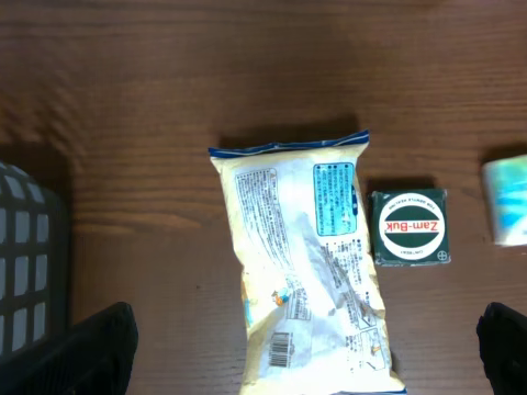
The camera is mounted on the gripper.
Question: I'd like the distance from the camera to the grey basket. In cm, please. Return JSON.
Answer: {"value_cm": 23.5}

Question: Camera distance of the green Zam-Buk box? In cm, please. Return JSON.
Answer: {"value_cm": 29.7}

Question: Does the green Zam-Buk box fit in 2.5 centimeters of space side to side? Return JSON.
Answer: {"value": false}

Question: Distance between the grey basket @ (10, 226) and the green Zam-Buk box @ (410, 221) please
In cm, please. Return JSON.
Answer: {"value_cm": 29.1}

